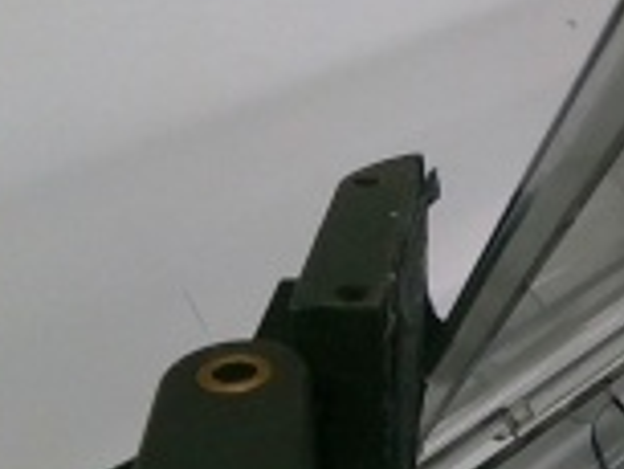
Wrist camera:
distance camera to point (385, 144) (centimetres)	25
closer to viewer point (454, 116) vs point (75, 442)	point (75, 442)
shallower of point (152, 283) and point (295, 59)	point (152, 283)
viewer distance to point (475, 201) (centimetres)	24
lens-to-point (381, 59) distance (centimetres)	26
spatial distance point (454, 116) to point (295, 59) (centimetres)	5
